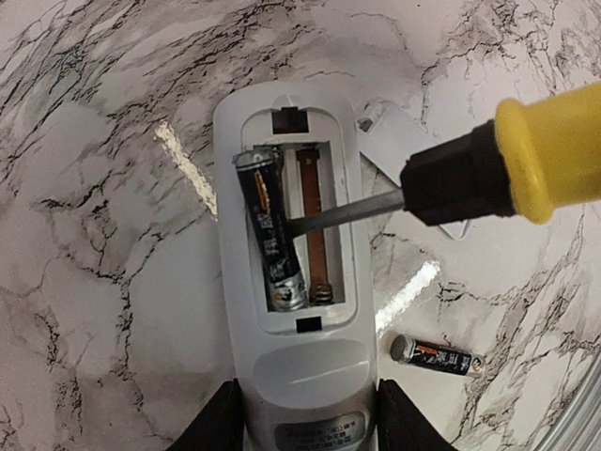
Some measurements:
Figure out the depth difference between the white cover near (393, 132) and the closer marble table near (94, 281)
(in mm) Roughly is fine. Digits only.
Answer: 22
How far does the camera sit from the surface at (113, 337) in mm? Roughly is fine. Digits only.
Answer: 89
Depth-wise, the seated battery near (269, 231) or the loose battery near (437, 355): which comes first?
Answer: seated battery
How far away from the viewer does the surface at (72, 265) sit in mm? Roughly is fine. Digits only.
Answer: 88
